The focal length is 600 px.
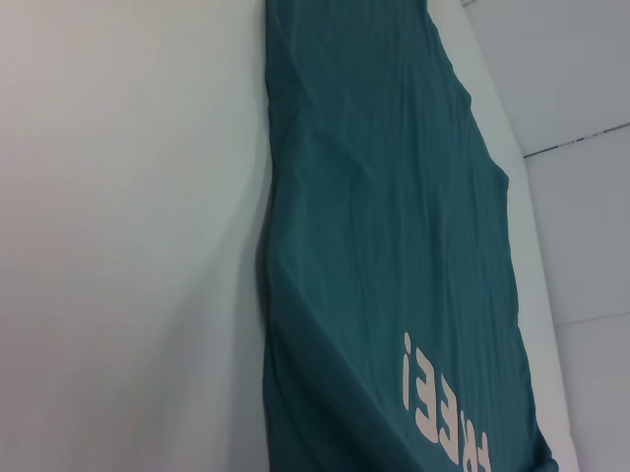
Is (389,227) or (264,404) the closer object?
(264,404)

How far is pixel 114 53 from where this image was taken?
0.200m

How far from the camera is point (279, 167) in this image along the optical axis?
0.906 ft

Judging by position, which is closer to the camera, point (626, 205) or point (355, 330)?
point (355, 330)

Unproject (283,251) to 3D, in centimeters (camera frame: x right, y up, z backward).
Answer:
(-1.0, -0.5, -24.6)

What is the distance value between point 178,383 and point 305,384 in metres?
0.071

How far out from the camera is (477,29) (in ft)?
3.327

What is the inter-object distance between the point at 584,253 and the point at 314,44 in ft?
2.850

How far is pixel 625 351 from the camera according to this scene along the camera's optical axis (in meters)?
0.948

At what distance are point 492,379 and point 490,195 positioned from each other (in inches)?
11.18

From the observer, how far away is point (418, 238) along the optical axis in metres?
0.445

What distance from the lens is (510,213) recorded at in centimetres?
88.6

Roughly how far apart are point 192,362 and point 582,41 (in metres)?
1.031

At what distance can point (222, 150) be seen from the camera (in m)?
0.244

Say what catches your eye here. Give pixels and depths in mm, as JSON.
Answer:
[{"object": "shirt", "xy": [394, 246], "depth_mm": 390}]

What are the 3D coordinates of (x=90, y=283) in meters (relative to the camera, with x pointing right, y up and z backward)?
(-0.060, -0.012, -0.166)

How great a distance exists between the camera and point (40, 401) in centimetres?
14.4

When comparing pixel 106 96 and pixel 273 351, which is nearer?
pixel 106 96
